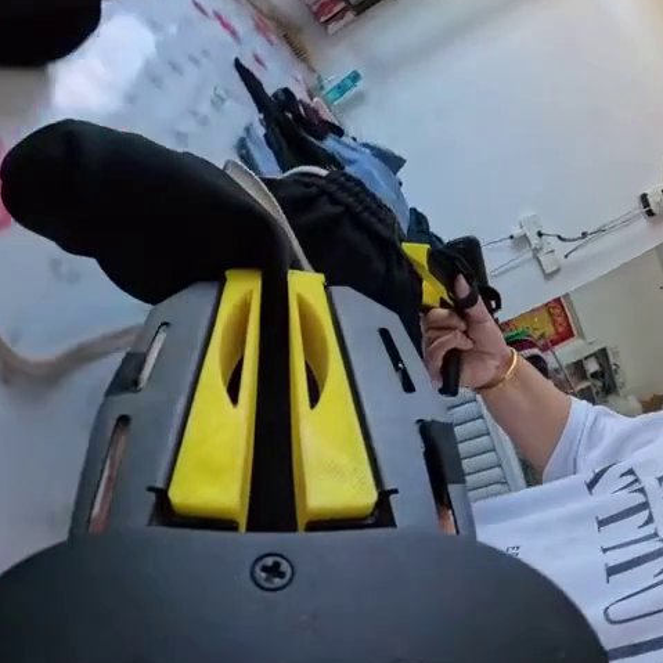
Prompt: Going by depth from the camera, is the cream drawstring at (33, 364) the nearer one relative to point (573, 194)?
Response: yep

Prompt: Which sits further from the lens, point (187, 479) or point (62, 522)?
Response: point (62, 522)

Prompt: Which sits closer to the camera, point (404, 479) or point (548, 247), in this frame?
Response: point (404, 479)

Prompt: Is point (501, 28) in excess of 900mm from the lens?
Response: yep

Prompt: Taking depth into account, what's the distance between the cream drawstring at (33, 364) and point (573, 194)?
Response: 2081mm

Prompt: Roughly how far is point (404, 479) from point (56, 464) in the actual scene?
Response: 340mm

Prompt: Estimate how far from the lens point (56, 464) is.
Response: 280mm

Prompt: Distance, point (187, 479) to point (501, 28)?
Response: 2314mm

